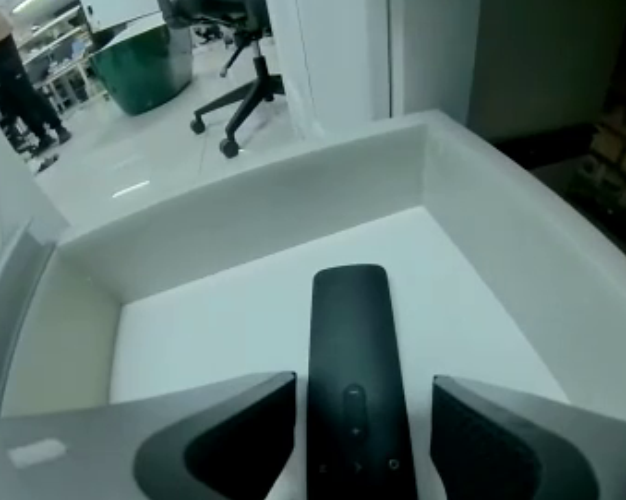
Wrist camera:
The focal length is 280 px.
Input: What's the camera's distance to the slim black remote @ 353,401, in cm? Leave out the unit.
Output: 10.6
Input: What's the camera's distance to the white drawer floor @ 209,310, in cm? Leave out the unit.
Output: 15.4
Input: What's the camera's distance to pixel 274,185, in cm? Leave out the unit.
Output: 14.3
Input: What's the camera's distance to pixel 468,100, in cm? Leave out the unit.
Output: 15.4
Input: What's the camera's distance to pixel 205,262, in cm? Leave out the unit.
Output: 16.4
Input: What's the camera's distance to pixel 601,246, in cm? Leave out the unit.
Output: 6.8
